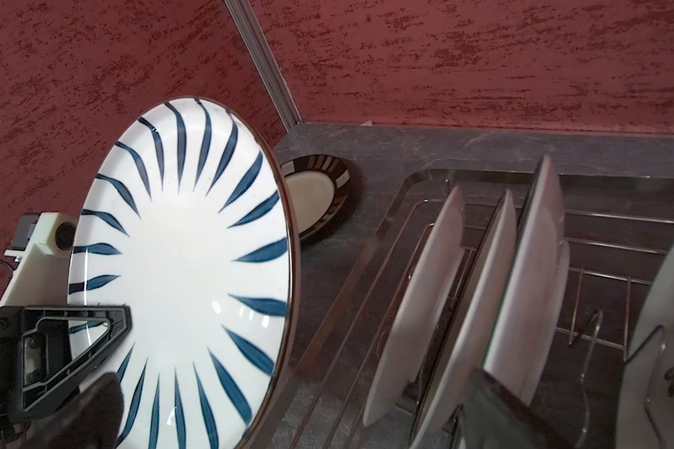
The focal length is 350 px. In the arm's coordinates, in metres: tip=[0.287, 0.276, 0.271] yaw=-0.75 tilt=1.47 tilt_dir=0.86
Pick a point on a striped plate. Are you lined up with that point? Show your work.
Striped plate: at (185, 247)
Where the gripper would land, going straight down: below the picture
Error right in the picture: about -0.078 m
Error up in the picture: about 0.116 m
Picture right, in the arm's axes = (cos(yaw), sin(yaw)) = (cos(-0.75), sin(-0.75)) = (0.732, -0.682)
Picture up, in the arm's axes = (-sin(yaw), cos(yaw)) = (0.682, 0.732)
Move = error right * picture right + error up * picture up = -0.078 * (0.732, -0.682) + 0.116 * (0.682, 0.732) = (0.022, 0.138) m
Goal = tip + move = (0.287, 0.276) + (0.022, 0.138) = (0.309, 0.414) m
Length of the move = sqrt(0.022^2 + 0.138^2) = 0.140 m
Lined up (within 0.02 m)? 0.140 >= 0.02, so no
